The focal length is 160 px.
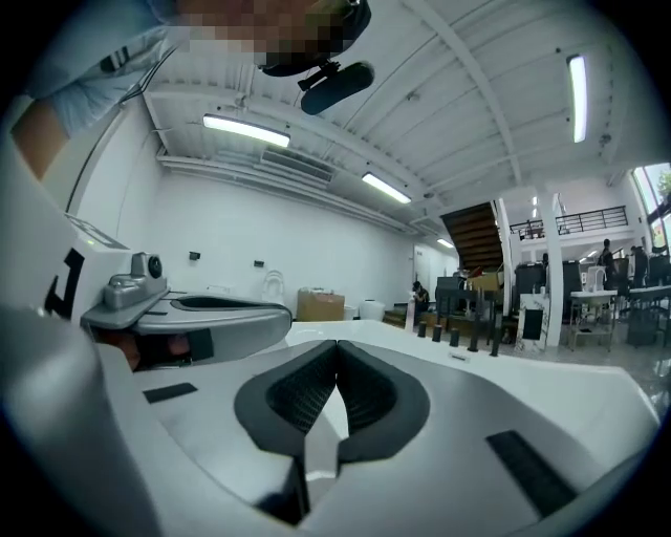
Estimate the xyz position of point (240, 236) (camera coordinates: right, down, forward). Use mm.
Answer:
(-1736, -461, 2611)

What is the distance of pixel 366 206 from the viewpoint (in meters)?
3.841

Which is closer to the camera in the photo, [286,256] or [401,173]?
[401,173]

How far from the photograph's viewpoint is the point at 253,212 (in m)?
2.738

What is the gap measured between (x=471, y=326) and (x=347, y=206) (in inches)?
131.60

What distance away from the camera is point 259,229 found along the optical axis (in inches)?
109.52

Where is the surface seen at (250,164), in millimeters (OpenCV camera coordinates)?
(-1491, -1690, 2295)

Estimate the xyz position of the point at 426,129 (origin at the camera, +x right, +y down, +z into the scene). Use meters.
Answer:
(1.169, -1.725, 1.544)

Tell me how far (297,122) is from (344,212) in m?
2.220

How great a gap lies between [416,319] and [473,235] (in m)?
2.528

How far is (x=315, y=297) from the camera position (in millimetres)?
2356

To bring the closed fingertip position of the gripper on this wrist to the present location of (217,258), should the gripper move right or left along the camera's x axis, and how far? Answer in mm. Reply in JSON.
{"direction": "left", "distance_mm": 2063}

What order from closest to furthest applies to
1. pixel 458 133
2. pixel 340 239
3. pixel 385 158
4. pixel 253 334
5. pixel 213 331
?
pixel 213 331 → pixel 253 334 → pixel 458 133 → pixel 385 158 → pixel 340 239

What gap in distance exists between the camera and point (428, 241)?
5143 millimetres

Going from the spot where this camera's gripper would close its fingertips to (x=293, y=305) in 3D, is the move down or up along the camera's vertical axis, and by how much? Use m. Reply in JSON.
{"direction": "down", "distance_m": 0.793}

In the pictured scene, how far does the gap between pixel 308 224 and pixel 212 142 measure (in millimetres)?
2364

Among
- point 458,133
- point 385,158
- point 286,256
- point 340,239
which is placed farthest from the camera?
point 340,239

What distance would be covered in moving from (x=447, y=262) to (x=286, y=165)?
621.0 centimetres

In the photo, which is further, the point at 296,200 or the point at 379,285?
the point at 379,285

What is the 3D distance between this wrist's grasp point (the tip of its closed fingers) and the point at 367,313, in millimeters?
3418

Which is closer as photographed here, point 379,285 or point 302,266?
point 302,266

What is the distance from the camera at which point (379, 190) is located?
3.137m

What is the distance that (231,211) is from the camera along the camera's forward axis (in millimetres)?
2549

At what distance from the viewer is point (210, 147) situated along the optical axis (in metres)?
1.932

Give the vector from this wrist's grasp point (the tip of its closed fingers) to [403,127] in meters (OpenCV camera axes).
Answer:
(0.871, -1.797, 1.497)

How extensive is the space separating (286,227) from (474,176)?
12.035 ft

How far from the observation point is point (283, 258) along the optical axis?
2.950 m
